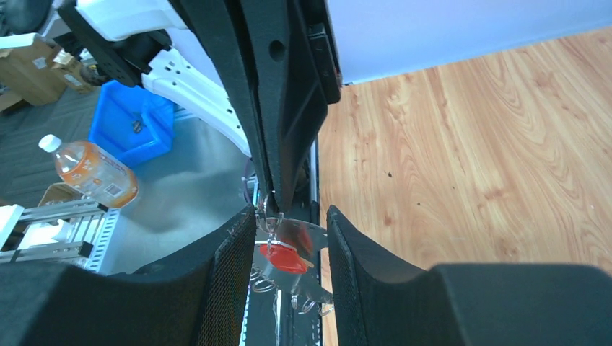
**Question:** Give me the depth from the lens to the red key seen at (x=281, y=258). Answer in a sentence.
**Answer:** Relative to the camera, the red key seen at (x=281, y=258) sits at a depth of 6.9 inches.

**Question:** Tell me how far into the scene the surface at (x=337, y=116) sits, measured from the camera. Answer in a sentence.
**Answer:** The surface at (x=337, y=116) is at a depth of 26.5 inches.

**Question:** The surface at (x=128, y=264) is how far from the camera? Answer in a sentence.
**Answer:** The camera's distance to the surface at (x=128, y=264) comes out to 24.3 inches.

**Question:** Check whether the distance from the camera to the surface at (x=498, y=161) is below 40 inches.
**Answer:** Yes.

